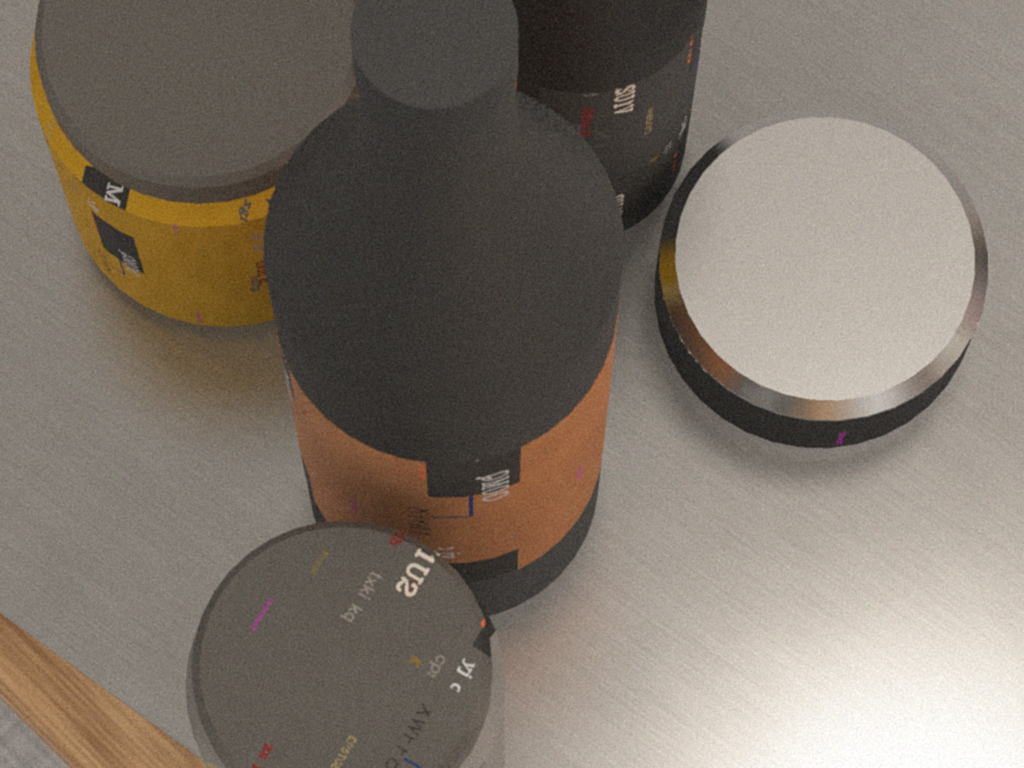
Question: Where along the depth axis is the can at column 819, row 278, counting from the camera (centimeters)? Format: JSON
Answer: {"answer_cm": 88.1}

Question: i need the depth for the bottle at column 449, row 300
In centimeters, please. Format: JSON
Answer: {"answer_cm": 68.5}

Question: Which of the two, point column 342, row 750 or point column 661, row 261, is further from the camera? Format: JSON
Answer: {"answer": "point column 661, row 261"}

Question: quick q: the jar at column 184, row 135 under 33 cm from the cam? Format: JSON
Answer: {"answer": false}

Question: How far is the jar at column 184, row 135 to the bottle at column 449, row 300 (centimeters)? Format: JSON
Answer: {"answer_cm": 15.4}

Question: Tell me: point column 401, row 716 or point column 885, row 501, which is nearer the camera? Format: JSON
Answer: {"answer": "point column 401, row 716"}

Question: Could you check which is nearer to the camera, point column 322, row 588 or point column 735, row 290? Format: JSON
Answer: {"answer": "point column 322, row 588"}

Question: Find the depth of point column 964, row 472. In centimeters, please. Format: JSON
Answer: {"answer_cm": 90.3}

